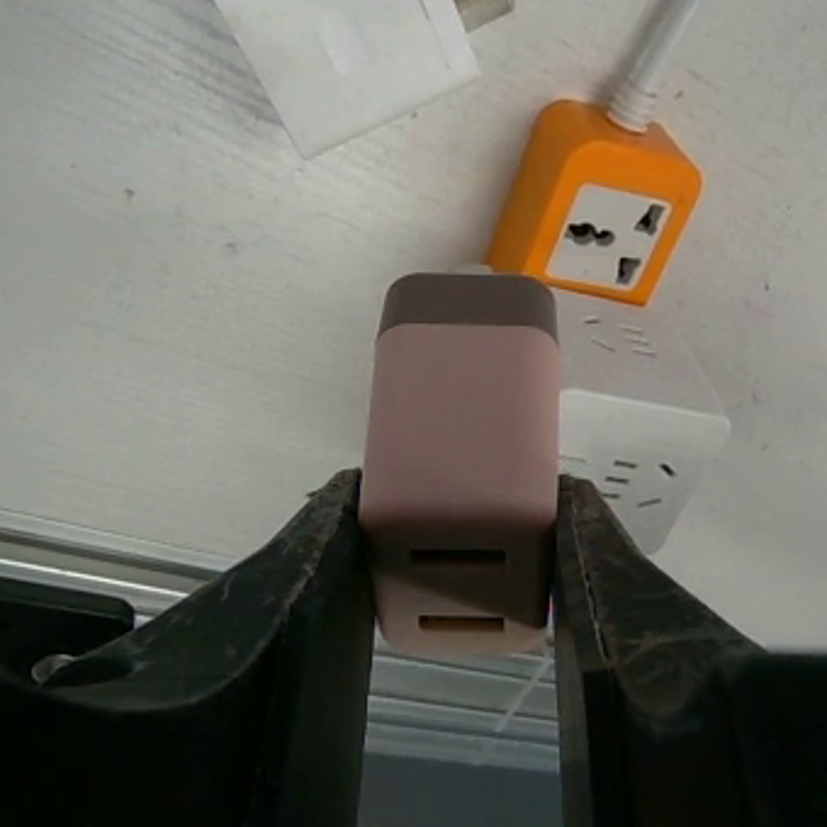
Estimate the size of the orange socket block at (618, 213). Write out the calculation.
Real span ≈ 5.5 cm
Edge pixels: (516, 176), (676, 235)
Span in pixels = √((676 - 516)² + (235 - 176)²) = 171 px
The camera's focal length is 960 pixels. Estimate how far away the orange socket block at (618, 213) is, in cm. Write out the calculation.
Depth = focal length · real span / span in pixels = 960 · 5.5 / 171 = 30.9 cm
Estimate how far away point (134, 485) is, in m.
0.358
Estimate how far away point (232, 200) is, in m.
0.300
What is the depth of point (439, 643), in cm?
14.2
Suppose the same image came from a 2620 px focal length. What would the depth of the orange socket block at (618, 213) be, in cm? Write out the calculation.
Depth = focal length · real span / span in pixels = 2620 · 5.5 / 171 = 84.3 cm
